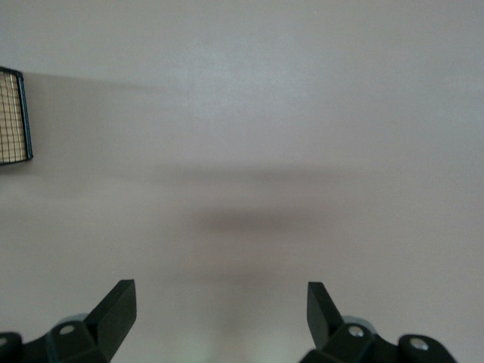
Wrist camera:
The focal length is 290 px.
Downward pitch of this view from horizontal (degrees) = 78
